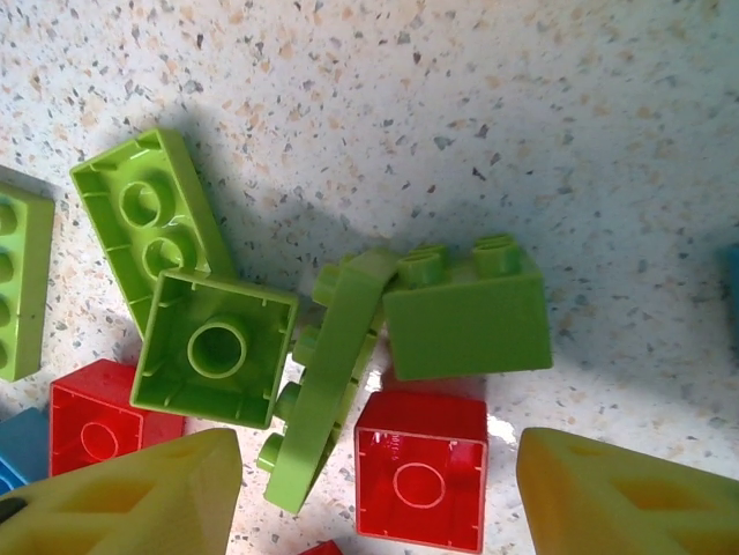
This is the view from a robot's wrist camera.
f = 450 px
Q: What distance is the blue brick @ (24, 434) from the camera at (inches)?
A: approx. 5.9 inches
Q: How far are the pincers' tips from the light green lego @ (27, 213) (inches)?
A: approx. 5.0 inches
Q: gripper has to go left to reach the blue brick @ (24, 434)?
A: yes
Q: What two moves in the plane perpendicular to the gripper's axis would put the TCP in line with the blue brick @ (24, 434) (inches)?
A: 4.6 inches to the left, 1.6 inches down
